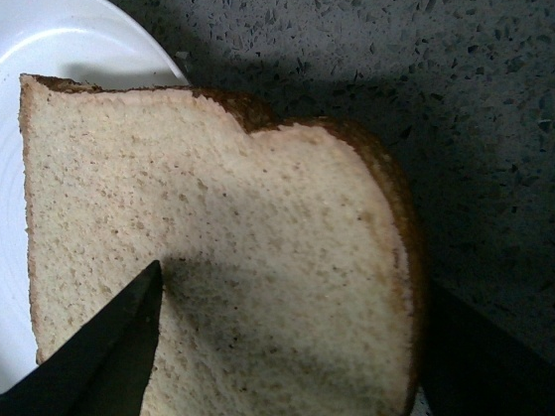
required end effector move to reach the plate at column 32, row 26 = Left 3.3 inches, up 1.9 inches, forward 3.1 inches.
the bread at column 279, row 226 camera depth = 3.1 inches.
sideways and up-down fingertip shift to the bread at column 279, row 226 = Right 0.0 inches, up 0.9 inches.
